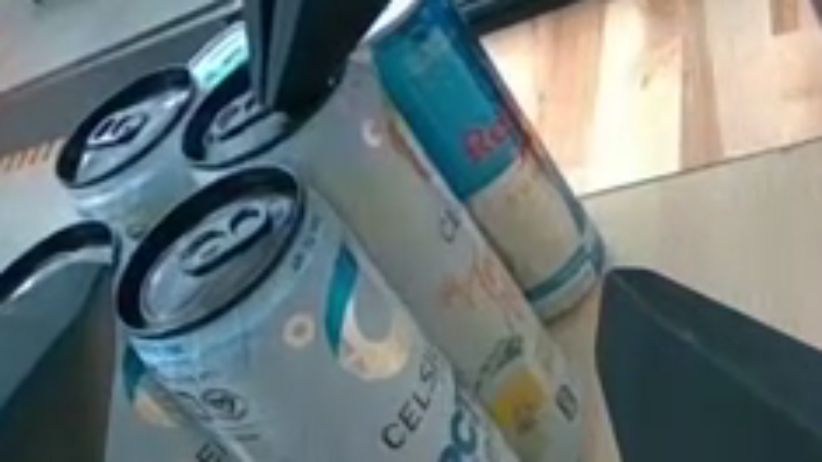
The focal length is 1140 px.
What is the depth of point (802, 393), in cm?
7.7
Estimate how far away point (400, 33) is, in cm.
36.1
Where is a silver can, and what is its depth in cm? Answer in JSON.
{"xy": [341, 145], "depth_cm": 30.0}
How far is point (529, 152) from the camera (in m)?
0.392
